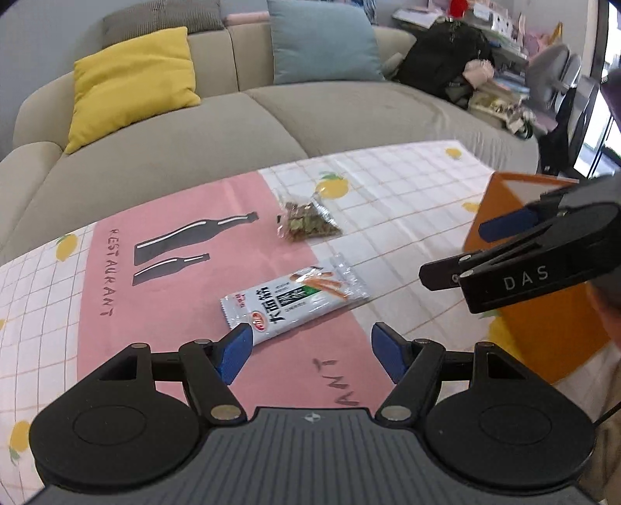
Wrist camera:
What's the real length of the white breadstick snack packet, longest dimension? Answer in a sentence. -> The longest side of the white breadstick snack packet is approximately 5.5 in.
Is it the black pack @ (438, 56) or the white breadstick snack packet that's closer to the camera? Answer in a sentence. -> Comparing the black pack @ (438, 56) and the white breadstick snack packet, the smaller distance from the camera belongs to the white breadstick snack packet.
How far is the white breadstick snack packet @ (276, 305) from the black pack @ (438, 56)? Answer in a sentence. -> The Euclidean distance from the white breadstick snack packet @ (276, 305) to the black pack @ (438, 56) measures 45.2 in.
